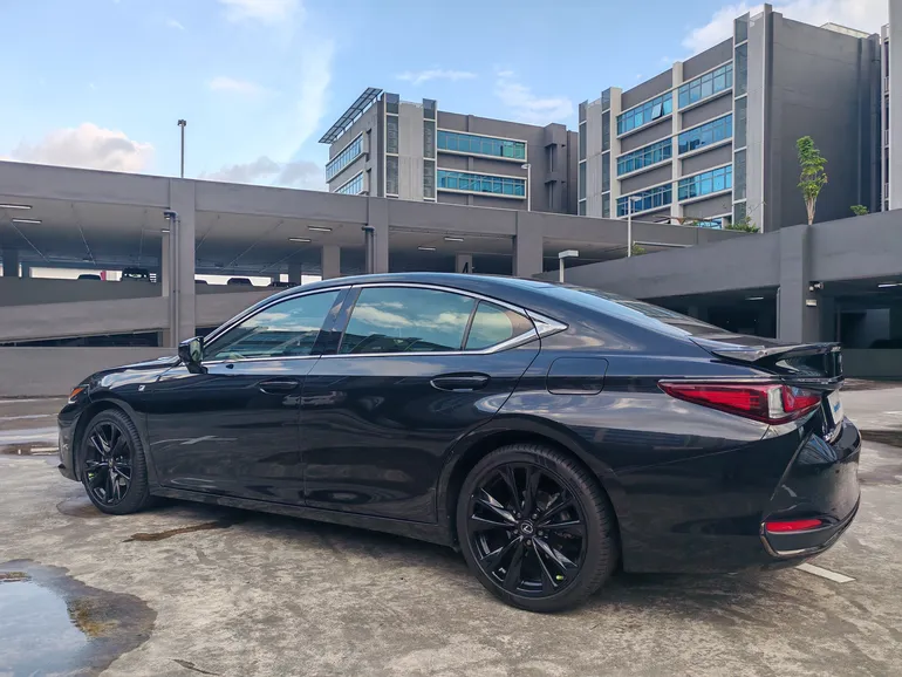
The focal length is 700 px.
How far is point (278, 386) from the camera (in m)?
3.38
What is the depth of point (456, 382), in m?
2.89
